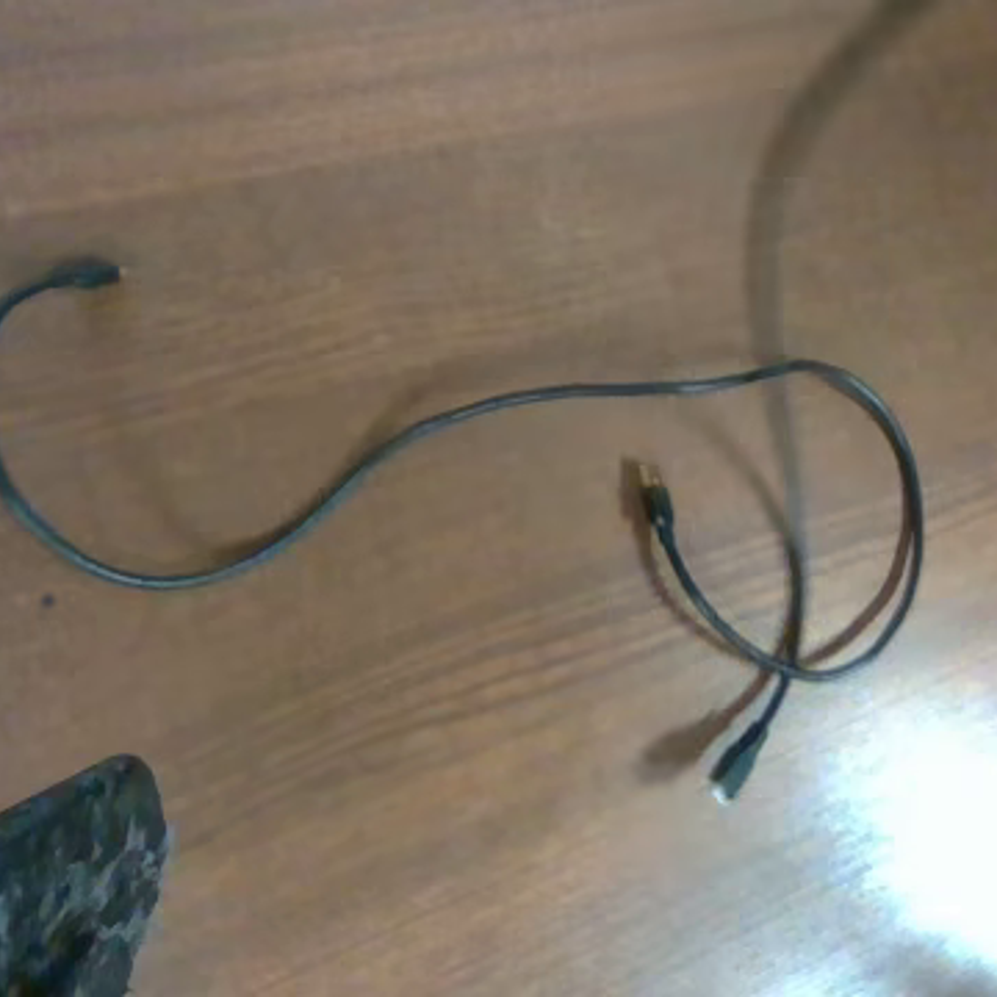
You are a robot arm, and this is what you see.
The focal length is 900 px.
how far is the small plug near (732, 771) off the gripper centerline, left or right? (Unit: inches)
=> right 2.3 in
What's the z-distance of the small plug near (732, 771) from the camera? (Unit: inches)
=> about 16.9 in
